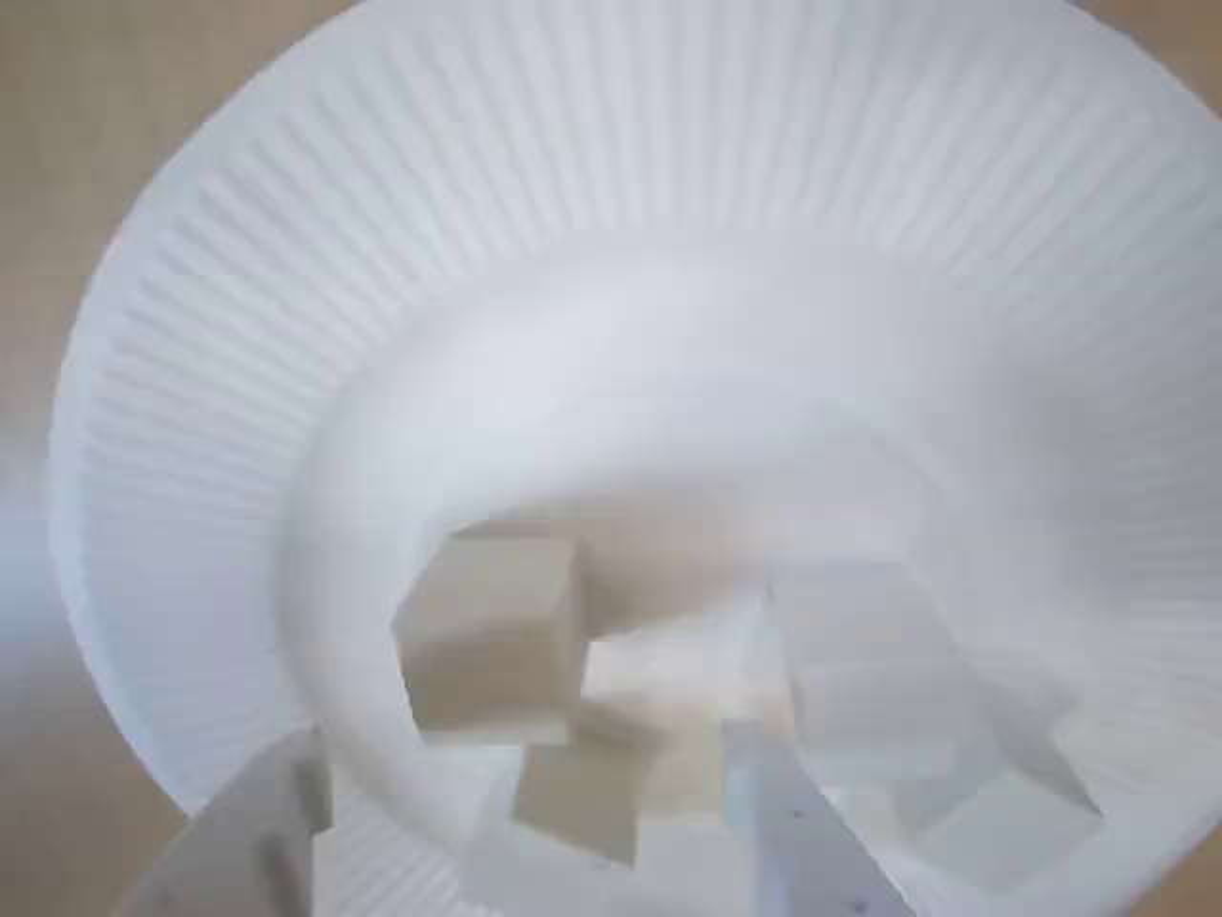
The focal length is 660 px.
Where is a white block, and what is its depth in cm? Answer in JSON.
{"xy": [489, 631], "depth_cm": 8.5}
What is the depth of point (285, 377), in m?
0.097
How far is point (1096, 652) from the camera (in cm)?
10.8
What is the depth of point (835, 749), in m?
0.094
